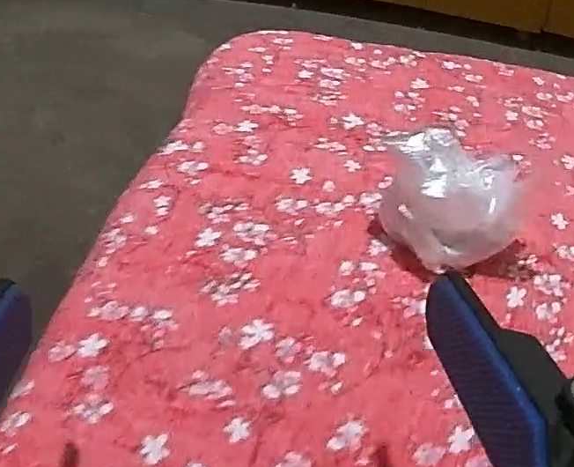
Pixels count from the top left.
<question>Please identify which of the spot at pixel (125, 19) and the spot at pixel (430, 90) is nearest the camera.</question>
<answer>the spot at pixel (430, 90)</answer>
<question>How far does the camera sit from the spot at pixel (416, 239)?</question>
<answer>0.21 meters</answer>
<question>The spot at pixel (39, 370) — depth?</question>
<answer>0.18 meters</answer>
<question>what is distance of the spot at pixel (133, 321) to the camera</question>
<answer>0.19 meters</answer>
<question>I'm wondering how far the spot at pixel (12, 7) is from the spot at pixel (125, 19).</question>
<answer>0.42 meters</answer>
